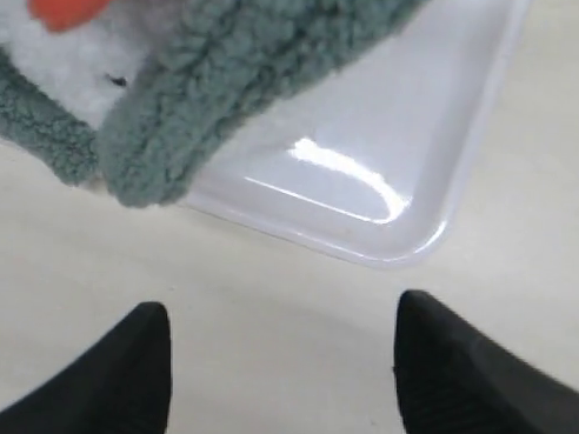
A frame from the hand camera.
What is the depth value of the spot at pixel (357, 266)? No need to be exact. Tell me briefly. The depth is 27 cm.
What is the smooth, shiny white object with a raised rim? A white tray
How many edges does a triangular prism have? A triangular prism has nine edges.
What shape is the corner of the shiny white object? Rounded
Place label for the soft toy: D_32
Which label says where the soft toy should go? The soft toy should go to D_32.
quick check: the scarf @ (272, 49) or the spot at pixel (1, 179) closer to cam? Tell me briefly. The scarf @ (272, 49).
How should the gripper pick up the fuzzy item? Gently pinch the soft fabric
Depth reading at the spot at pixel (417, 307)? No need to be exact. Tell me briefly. The camera is 11 cm from the spot at pixel (417, 307).
